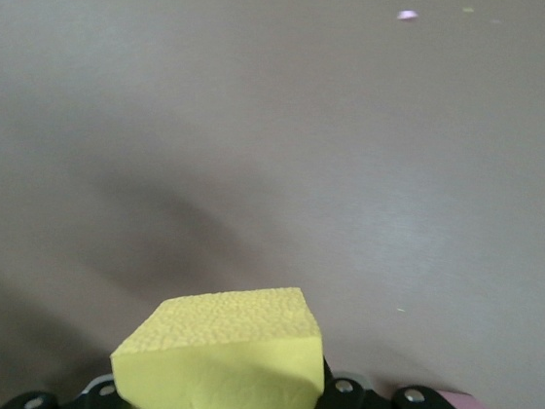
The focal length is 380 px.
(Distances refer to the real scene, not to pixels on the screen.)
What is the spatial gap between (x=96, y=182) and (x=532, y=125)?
347mm

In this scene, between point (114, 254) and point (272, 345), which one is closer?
point (272, 345)

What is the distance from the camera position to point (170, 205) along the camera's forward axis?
0.993 feet

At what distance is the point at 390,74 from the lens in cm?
29.7

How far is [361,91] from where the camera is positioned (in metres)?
0.30

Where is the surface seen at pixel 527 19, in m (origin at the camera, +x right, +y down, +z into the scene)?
(0.194, -0.140, 0.294)

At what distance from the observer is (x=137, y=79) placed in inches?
11.81

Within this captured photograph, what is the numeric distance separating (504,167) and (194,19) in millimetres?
270

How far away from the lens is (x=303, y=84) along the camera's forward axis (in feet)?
0.98

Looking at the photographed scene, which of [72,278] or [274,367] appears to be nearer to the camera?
[274,367]

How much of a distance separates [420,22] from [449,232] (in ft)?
0.54

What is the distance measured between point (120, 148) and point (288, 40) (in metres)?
0.16

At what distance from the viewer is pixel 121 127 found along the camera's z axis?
301 millimetres

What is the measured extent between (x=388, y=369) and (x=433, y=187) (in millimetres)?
150

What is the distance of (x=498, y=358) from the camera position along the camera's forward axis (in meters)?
0.30

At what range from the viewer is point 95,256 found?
0.998 feet

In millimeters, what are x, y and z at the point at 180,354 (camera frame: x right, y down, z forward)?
(-25, 40, 99)

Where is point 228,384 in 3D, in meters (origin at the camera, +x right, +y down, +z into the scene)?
(-0.012, 0.048, 0.099)

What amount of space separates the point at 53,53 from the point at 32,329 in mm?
230

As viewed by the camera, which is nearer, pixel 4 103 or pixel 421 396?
pixel 421 396

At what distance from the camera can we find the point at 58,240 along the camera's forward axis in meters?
0.30
